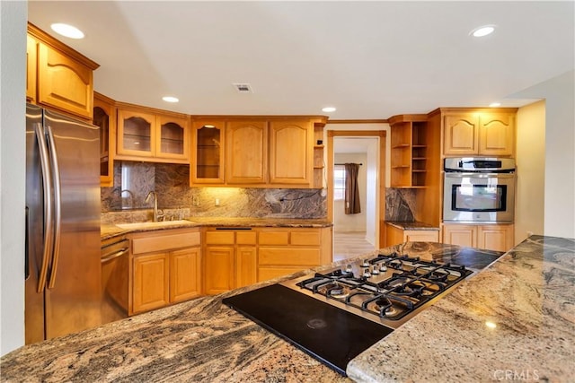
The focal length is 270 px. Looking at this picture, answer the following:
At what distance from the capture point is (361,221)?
26.2 feet

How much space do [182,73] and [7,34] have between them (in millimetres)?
1499

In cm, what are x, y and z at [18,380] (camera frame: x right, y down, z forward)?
(-58, 41, 57)

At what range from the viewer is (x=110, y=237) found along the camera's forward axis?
2.32 meters

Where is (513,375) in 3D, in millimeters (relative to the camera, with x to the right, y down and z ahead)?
(374, 305, 442)

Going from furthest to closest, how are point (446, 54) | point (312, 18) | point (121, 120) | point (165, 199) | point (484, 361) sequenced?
point (165, 199) → point (121, 120) → point (446, 54) → point (312, 18) → point (484, 361)

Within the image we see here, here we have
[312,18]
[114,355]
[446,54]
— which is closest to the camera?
[114,355]

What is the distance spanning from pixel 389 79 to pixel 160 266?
9.66 ft

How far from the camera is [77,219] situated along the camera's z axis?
1.62m

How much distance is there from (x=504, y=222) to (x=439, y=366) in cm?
362

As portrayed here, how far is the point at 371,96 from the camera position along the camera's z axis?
9.20ft

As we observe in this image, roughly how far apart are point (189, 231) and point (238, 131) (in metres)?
1.45

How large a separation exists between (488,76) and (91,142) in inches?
122

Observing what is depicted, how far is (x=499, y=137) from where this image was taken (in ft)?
10.6

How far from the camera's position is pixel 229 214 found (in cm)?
391

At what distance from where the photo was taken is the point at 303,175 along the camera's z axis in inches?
139

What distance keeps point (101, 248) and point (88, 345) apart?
5.88 feet

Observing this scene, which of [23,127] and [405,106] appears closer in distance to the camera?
[23,127]

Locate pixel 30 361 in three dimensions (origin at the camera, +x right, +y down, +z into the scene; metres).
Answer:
(-0.62, 0.41, 0.64)

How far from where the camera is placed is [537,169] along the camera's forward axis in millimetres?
2977

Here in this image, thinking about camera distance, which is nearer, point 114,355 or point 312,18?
point 114,355

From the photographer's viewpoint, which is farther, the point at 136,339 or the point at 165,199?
the point at 165,199

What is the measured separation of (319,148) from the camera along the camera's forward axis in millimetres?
3791
